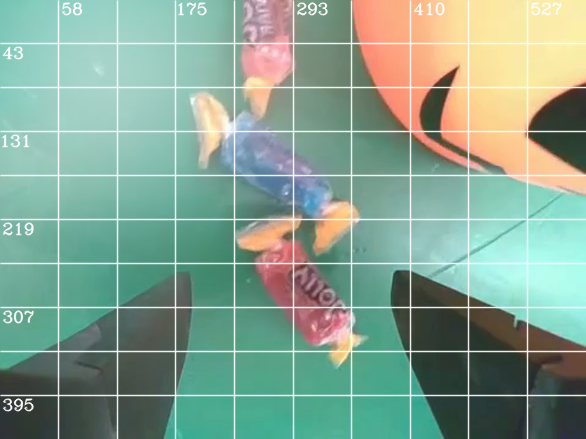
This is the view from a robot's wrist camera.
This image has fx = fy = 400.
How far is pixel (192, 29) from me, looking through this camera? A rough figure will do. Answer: 108 mm
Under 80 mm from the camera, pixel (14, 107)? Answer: no
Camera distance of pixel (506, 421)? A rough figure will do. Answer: 68 mm
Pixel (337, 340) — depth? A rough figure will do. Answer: 129 mm
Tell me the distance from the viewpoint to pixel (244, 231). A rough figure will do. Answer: 114 mm
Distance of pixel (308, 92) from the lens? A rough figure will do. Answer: 118 mm
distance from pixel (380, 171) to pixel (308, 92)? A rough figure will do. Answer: 33 mm
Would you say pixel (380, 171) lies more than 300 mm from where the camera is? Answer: no
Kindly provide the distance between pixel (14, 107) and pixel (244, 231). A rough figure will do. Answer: 71 mm
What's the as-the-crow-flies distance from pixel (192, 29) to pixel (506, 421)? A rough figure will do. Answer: 114 mm
